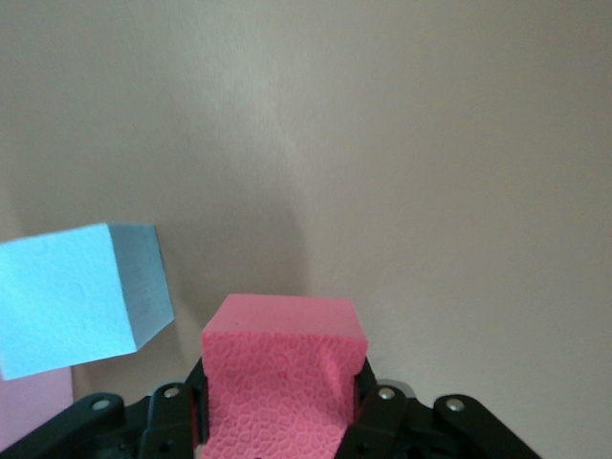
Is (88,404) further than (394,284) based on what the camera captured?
No

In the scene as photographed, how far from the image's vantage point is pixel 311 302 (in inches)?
6.18

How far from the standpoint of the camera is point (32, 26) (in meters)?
0.21

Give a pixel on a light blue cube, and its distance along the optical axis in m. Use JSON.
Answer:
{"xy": [81, 296], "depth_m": 0.164}

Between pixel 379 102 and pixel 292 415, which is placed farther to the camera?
pixel 379 102

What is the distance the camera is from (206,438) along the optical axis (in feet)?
0.42

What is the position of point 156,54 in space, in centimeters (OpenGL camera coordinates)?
(-9.2, 10.7, -22.1)

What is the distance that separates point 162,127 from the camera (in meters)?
0.22

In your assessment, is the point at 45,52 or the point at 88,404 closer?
the point at 88,404

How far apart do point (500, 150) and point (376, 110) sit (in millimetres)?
85

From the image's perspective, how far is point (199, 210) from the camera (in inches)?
8.91

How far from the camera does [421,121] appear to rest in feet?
0.77

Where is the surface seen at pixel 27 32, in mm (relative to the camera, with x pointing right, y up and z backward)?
(-164, 118, -215)

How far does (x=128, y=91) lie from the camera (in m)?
0.22

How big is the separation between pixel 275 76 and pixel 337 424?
0.19 meters

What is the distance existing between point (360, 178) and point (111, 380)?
7.81 inches

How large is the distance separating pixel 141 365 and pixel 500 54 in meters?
0.30

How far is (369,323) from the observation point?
0.24 m
